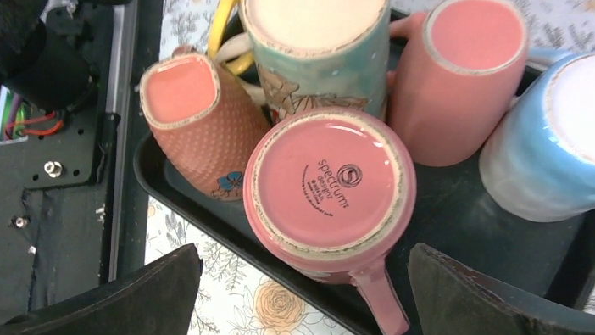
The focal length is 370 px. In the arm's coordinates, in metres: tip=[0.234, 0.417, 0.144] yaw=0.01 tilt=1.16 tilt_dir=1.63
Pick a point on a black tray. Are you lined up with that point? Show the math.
Black tray: at (545, 257)
Spot straight below the gripper: (309, 259)
Error right in the picture ≈ 0.159 m
Error up in the picture ≈ 0.013 m
Picture right, in the arm's axes = (cos(yaw), sin(yaw)) = (cos(0.01), sin(0.01)) = (1.000, 0.010)
Picture up, in the arm's axes = (-sin(yaw), cos(yaw)) = (-0.010, 1.000)
Move = error right × picture right + error up × picture up = 0.159 × (1.000, 0.010) + 0.013 × (-0.010, 1.000) = (0.159, 0.015) m
Target = tip + move = (0.234, 0.417) + (0.159, 0.015) = (0.393, 0.432) m
Distance to move = √(0.159² + 0.015²) = 0.160 m
Lined up (within 0.02 m)? 0.160 ≥ 0.02, so no
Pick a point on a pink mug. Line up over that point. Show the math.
Pink mug: at (455, 80)
Spot straight below the gripper: (309, 259)
Error right in the picture ≈ 0.081 m
Error up in the picture ≈ 0.099 m
Picture right, in the arm's axes = (cos(yaw), sin(yaw)) = (cos(0.01), sin(0.01)) = (1.000, 0.010)
Picture up, in the arm's axes = (-sin(yaw), cos(yaw)) = (-0.010, 1.000)
Move = error right × picture right + error up × picture up = 0.081 × (1.000, 0.010) + 0.099 × (-0.010, 1.000) = (0.080, 0.100) m
Target = tip + move = (0.234, 0.417) + (0.080, 0.100) = (0.314, 0.517) m
Distance to move = √(0.080² + 0.100²) = 0.128 m
Lined up before moving (within 0.02 m)? 0.128 ≥ 0.02, so no
